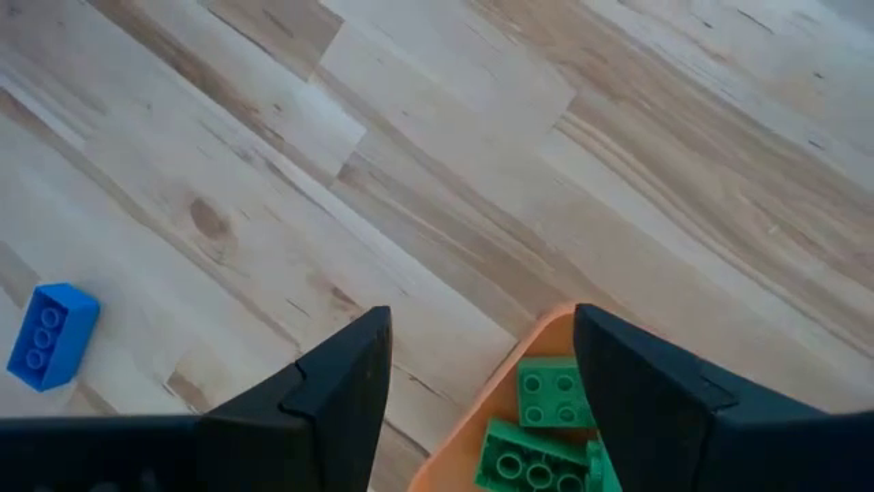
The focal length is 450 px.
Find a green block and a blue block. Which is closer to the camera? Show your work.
Green block: at (553, 403), depth ~ 22.8 cm
Blue block: at (59, 321), depth ~ 28.8 cm
Compare the depths: 22.8 < 28.8
Closer to the camera: green block
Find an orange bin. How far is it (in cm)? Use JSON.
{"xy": [447, 472], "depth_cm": 26.2}
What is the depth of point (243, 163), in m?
0.279
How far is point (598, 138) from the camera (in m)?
0.237
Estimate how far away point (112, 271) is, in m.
0.303
